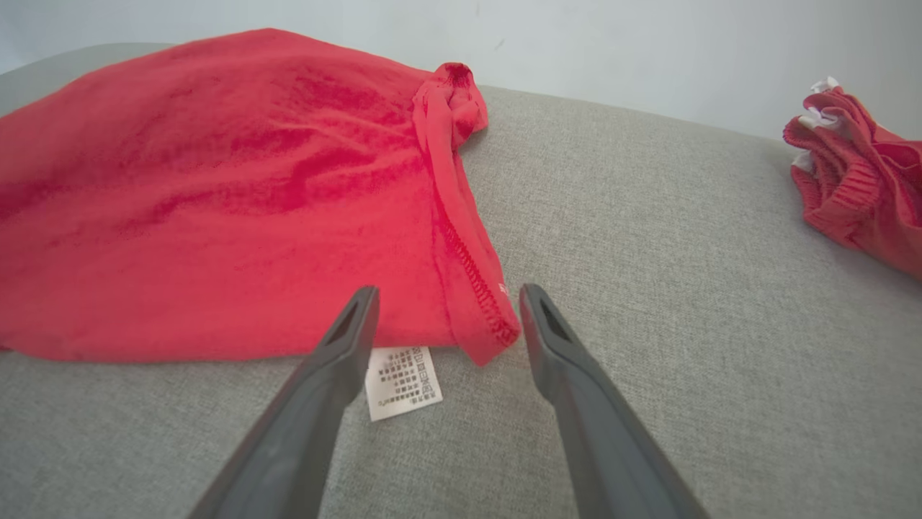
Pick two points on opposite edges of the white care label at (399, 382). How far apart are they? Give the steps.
Physical size ≈ 2.6 cm
Edges: (390, 348), (407, 412)
Apparent size = sqrt((407 - 390)^2 + (412 - 348)^2) = 66 px
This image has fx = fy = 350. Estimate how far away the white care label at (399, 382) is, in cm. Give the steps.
Distance from the camera = focal length * physical size / apparent size = 350 * 2.6 / 66 = 13.8 cm
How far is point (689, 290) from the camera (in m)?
0.16
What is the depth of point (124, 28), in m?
0.59
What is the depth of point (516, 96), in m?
0.31
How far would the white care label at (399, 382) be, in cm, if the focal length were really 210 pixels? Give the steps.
Distance from the camera = focal length * physical size / apparent size = 210 * 2.6 / 66 = 8.3 cm
